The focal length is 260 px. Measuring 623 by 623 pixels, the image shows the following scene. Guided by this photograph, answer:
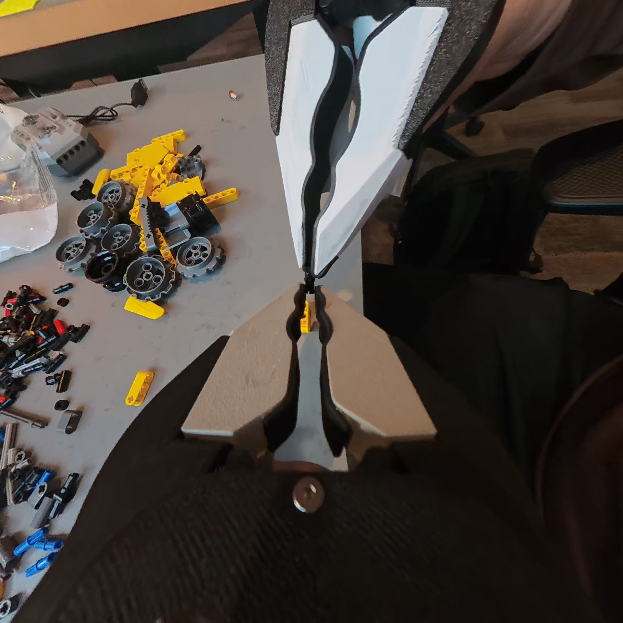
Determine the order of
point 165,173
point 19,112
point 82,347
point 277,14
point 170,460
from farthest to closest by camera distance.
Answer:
point 19,112
point 165,173
point 82,347
point 277,14
point 170,460

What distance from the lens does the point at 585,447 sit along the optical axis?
7.02 inches

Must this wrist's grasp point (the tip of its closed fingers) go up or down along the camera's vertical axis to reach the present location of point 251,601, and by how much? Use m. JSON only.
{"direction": "down", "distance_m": 0.057}

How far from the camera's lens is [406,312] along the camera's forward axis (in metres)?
0.280

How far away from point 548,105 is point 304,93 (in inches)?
65.27

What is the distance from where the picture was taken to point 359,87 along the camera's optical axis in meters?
0.101

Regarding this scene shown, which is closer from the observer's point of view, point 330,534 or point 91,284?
point 330,534

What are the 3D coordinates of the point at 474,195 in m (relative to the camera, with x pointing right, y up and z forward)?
(0.331, 0.234, 0.530)

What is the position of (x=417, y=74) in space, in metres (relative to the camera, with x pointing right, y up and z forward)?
(0.037, 0.083, 0.091)

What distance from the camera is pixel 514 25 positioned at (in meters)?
0.115

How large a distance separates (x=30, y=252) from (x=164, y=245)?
0.160m

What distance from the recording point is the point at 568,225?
2.980ft

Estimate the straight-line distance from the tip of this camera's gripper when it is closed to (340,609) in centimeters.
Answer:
12.8

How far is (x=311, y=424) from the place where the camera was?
0.160 m

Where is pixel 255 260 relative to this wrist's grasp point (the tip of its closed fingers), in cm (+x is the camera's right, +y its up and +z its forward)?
(-4.6, 2.7, 6.6)

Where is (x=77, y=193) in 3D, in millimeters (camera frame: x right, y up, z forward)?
(-254, 128, 284)

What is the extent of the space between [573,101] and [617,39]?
1561 millimetres

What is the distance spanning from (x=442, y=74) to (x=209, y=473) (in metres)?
0.136

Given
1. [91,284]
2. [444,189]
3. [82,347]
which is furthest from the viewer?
[444,189]

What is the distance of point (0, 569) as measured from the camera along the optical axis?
0.491 feet

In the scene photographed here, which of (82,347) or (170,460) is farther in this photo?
(82,347)

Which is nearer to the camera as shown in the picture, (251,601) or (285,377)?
(251,601)

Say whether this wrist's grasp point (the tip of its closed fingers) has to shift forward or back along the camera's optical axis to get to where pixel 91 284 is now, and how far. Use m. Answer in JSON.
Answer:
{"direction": "forward", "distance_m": 0.085}

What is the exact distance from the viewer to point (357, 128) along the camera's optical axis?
104mm

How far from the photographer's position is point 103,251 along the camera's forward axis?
0.223 meters

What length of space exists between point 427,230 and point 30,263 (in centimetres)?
68.4

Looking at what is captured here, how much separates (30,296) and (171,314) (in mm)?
142
